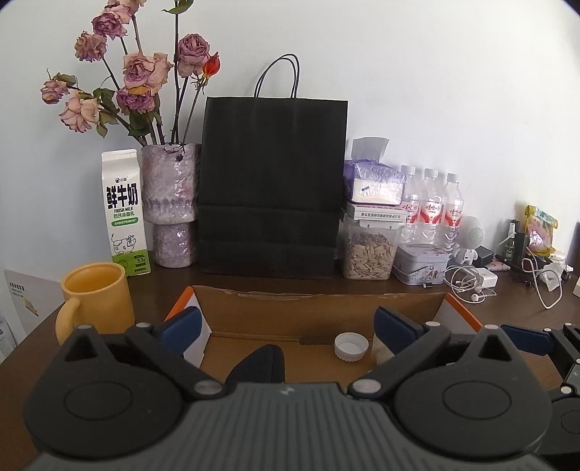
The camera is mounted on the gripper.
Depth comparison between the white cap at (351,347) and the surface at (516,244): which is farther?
The surface at (516,244) is the more distant one.
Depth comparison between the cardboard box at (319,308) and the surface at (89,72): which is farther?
The surface at (89,72) is the more distant one.
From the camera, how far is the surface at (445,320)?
Approximately 29.7 cm.
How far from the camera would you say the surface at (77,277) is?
It's 28.9 cm away.
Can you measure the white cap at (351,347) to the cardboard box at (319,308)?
I'd say 6.0 cm.
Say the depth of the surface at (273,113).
It's roughly 43.5 cm from the lens.
